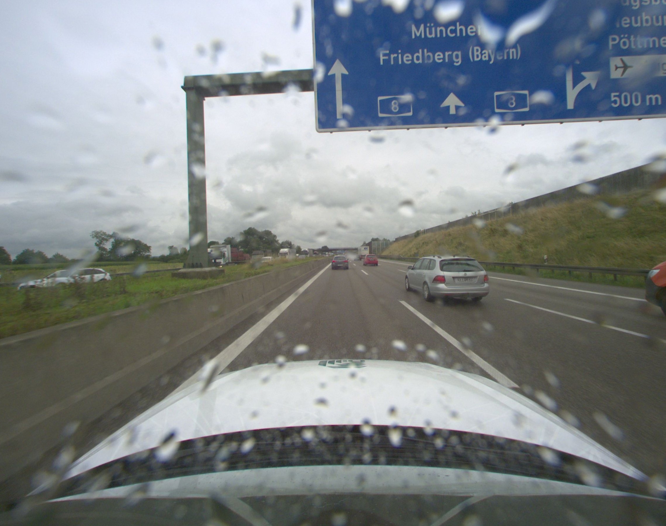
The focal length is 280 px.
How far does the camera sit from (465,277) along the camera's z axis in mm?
7065

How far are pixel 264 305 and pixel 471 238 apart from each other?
143 ft

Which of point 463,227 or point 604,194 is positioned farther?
point 463,227

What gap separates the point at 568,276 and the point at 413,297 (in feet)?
39.6

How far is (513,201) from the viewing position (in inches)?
1617

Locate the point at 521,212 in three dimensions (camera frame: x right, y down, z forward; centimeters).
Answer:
(2633, -697, 3903)

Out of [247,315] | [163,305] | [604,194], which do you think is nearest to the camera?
[163,305]

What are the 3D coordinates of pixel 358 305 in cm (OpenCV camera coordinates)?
(74, 123, 846)

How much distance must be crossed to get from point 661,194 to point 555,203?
13.6 meters

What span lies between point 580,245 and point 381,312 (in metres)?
21.0

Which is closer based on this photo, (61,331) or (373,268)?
(61,331)

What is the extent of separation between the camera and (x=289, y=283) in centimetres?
1301

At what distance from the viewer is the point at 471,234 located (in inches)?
1781

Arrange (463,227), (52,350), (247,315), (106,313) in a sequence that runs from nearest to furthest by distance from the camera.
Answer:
(52,350)
(106,313)
(247,315)
(463,227)

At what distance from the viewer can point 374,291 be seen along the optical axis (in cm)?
1157

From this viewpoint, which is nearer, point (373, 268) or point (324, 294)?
point (324, 294)

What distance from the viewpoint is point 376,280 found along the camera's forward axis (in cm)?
1656

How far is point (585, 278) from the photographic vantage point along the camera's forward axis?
14.7 meters

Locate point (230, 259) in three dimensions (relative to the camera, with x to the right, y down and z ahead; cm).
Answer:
(-1513, -55, 4237)

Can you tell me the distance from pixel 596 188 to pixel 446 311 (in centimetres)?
3179

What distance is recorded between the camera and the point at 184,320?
4.55m

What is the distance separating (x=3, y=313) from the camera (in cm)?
364

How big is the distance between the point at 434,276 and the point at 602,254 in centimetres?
1757
